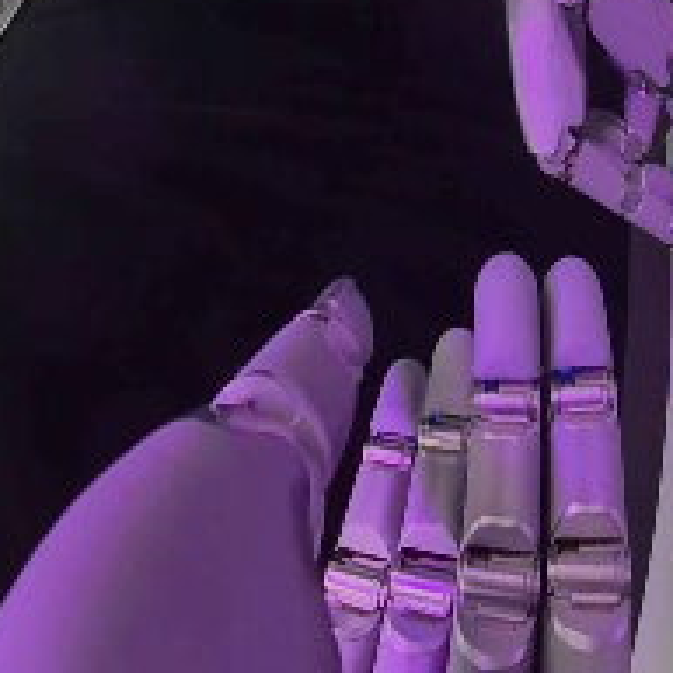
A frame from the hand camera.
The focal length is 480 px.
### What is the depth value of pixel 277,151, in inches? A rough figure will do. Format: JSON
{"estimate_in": 32}

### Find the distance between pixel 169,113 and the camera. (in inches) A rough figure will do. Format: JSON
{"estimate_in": 34}

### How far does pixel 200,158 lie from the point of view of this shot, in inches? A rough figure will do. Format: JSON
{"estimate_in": 32}

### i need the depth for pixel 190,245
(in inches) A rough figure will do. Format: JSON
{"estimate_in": 30}

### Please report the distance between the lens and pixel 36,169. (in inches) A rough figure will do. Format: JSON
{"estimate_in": 33}

